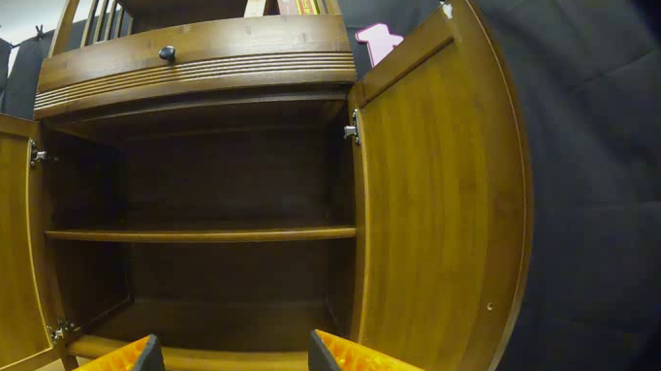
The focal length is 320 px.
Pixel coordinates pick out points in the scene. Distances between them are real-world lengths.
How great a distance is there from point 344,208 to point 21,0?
194.8 cm

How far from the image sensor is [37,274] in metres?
0.34

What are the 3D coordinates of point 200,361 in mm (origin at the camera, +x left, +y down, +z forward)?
(217, 387, 466)

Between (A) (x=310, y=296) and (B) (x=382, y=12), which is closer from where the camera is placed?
(A) (x=310, y=296)

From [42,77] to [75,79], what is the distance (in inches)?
3.75

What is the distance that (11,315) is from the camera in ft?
0.84

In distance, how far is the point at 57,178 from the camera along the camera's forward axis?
17.14 inches

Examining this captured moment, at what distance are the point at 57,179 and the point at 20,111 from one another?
808 millimetres

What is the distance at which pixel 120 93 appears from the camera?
39.2cm

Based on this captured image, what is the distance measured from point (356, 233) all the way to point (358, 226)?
14 millimetres

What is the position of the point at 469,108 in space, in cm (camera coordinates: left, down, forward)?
(-10.7, -6.2, 20.7)

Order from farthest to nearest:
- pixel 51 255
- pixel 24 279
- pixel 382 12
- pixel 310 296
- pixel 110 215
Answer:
1. pixel 382 12
2. pixel 310 296
3. pixel 110 215
4. pixel 51 255
5. pixel 24 279

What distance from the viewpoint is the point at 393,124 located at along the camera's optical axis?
1.107 feet

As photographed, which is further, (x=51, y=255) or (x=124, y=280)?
(x=124, y=280)

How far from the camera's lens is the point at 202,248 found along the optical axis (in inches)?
31.54

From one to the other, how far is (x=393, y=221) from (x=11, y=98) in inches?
58.69

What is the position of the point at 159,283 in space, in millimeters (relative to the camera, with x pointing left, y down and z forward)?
(488, 338, 774)

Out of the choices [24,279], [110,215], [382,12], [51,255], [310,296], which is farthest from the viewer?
[382,12]

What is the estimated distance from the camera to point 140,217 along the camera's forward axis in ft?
2.46

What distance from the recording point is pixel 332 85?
0.46 metres

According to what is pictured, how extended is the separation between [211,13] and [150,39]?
532 millimetres

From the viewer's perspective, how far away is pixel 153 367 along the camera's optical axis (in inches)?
4.14

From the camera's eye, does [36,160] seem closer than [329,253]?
Yes
